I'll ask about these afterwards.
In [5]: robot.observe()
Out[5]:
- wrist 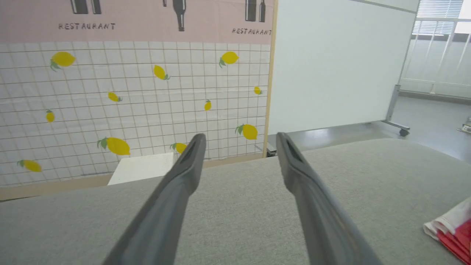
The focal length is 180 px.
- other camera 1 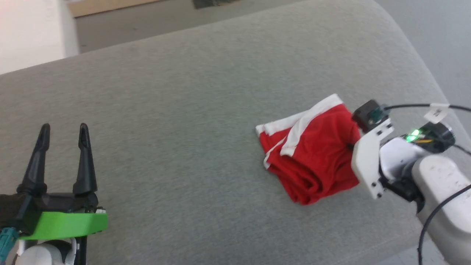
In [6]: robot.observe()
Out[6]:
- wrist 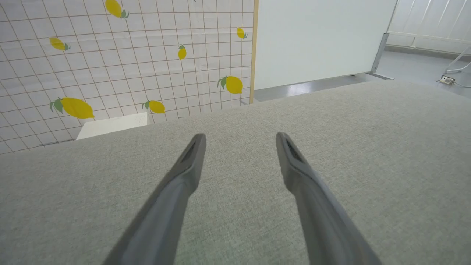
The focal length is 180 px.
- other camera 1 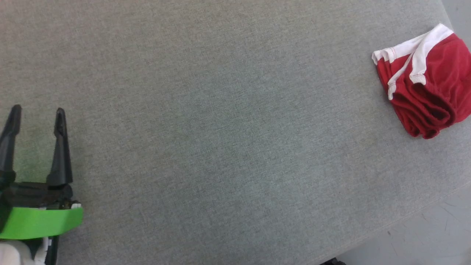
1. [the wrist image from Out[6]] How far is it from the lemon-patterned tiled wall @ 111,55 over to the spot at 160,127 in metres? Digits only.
0.492
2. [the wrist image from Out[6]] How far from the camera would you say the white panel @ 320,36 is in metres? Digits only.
1.054
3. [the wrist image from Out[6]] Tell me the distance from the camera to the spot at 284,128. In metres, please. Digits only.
0.239
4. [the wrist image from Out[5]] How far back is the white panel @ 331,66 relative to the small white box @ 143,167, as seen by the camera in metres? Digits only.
0.376
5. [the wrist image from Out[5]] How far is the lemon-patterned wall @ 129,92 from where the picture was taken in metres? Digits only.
0.690
